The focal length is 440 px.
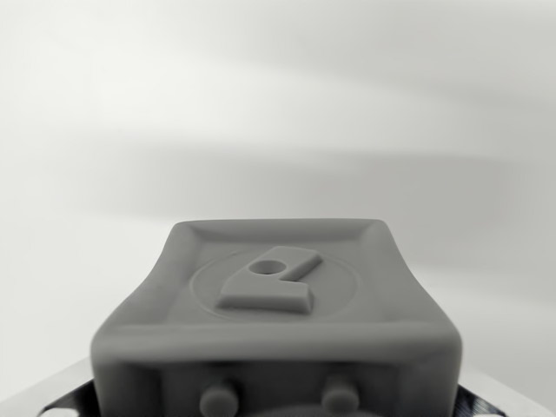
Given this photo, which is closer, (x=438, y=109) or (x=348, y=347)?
(x=348, y=347)

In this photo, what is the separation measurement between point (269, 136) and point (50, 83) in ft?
0.342

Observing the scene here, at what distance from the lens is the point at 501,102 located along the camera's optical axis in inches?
8.09

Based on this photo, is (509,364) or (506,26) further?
(509,364)

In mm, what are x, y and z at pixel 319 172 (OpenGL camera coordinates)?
(17, 18, -215)

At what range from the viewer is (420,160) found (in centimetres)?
21.3

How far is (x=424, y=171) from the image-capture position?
0.215 meters

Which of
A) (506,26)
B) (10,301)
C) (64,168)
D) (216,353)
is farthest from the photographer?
(10,301)

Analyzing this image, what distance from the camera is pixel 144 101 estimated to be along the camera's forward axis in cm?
20.7

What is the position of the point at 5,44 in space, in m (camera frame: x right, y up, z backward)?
(-0.127, 0.075, -0.201)

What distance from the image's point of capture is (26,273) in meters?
0.233

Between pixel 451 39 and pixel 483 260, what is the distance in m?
0.110

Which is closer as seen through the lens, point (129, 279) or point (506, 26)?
point (506, 26)

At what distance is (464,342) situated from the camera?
241 mm

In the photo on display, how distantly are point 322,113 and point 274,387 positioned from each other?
156 millimetres

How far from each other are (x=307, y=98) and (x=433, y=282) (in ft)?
0.379

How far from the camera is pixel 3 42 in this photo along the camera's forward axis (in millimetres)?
201

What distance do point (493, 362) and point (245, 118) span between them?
7.43 inches

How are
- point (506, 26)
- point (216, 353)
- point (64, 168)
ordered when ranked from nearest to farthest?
point (216, 353), point (506, 26), point (64, 168)

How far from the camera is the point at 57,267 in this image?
23.1 cm

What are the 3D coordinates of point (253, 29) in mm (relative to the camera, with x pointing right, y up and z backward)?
(-14, 81, -198)

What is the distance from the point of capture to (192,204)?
22.1 cm

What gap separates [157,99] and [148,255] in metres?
0.079
